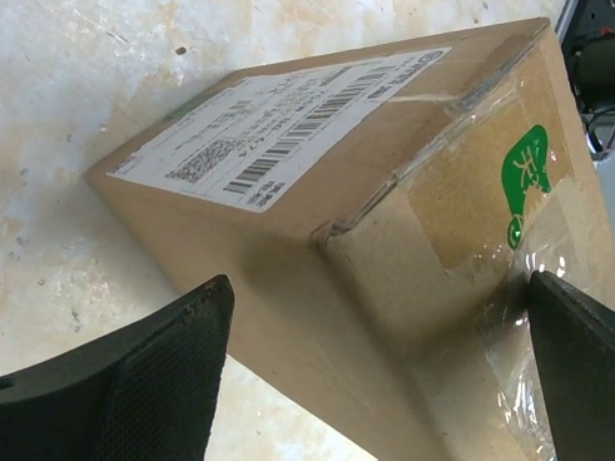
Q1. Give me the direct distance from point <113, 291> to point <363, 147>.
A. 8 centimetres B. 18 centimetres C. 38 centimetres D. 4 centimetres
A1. B

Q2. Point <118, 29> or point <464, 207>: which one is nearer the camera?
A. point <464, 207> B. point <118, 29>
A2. A

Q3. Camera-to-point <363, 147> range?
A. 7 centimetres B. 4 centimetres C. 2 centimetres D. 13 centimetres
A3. D

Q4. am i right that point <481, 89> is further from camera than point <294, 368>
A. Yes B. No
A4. B

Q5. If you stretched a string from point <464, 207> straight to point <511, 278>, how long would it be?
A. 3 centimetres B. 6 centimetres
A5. A

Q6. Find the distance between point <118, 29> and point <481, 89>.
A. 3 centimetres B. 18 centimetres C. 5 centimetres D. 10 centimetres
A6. B

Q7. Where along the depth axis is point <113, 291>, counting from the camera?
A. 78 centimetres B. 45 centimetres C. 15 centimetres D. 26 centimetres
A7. D

